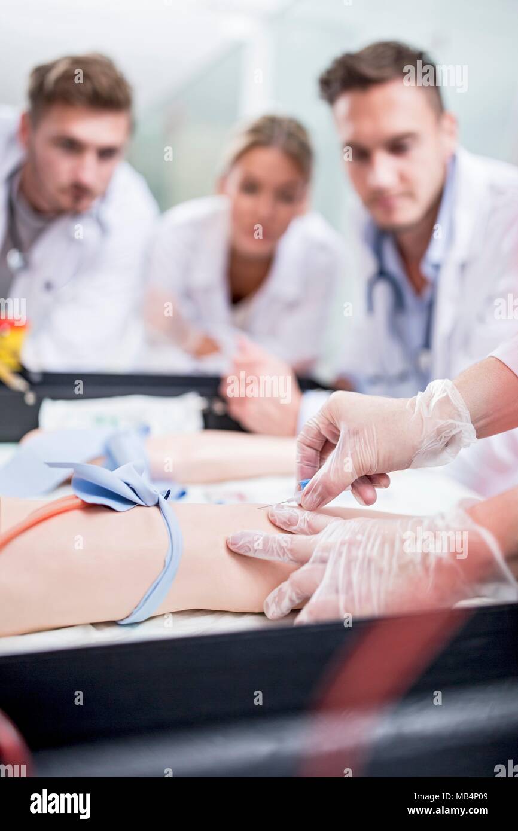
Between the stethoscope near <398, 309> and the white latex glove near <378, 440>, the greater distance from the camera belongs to the stethoscope.
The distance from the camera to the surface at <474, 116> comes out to 1.6 m.
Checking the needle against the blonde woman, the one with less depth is the needle.
